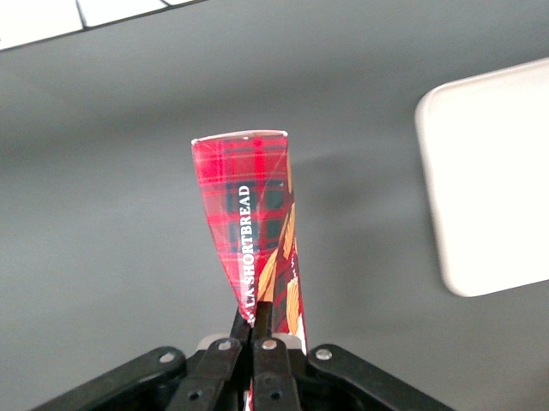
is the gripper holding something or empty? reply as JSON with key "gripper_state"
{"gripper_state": "holding"}
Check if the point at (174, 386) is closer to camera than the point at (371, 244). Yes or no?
yes
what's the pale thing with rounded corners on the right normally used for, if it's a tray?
A tray is normally used for holding or carrying items.
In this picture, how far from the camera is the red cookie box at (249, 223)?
14.8cm
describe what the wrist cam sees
A black gripper at the bottom of the frame is holding a red tartan package against a plain grey background. A pale, round-cornered flat object is partly in view on the right. There's a bright white strip with dark lines in the top left corner.
